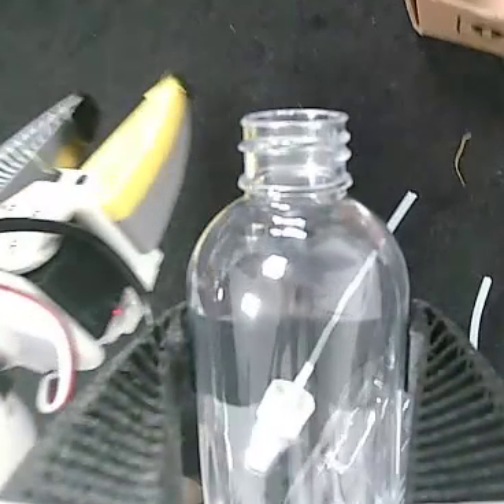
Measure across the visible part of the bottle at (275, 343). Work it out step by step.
True size ~ 4.2 cm
Opposite edges: (193, 343), (406, 343)
Apparent size = 406 - 193 = 213 px
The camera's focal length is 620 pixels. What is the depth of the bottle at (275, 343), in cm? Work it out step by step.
Distance from the camera = focal length * true size / apparent size = 620 * 4.2 / 213 = 12.2 cm
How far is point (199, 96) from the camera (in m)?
0.290
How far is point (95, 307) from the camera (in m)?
0.185
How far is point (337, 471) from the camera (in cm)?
12.2
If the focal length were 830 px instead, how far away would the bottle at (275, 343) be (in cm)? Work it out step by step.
Distance from the camera = focal length * true size / apparent size = 830 * 4.2 / 213 = 16.4 cm
